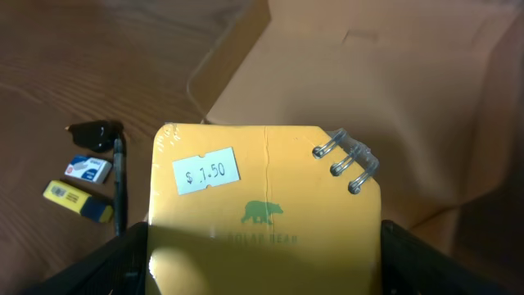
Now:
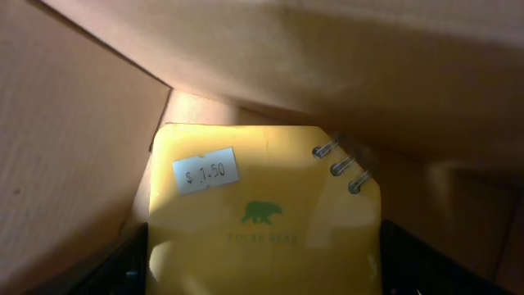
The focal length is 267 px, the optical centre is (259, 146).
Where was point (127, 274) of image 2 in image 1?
on the gripper
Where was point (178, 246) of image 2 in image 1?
moved
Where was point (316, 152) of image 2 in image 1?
moved
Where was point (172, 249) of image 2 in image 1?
moved
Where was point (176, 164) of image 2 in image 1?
moved
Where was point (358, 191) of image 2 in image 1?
moved
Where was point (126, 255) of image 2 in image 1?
on the gripper
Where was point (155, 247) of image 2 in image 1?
moved
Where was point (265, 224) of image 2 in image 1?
moved
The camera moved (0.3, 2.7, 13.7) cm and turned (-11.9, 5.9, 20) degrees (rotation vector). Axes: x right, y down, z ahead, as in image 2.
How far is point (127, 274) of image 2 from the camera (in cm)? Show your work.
Same point in image 1: it moves with the camera, so can't triangulate
Depth by eye ≈ 7.4 cm
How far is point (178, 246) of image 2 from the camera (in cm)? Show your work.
Same point in image 1: it moved, so can't triangulate
Depth by eye ≈ 8.1 cm
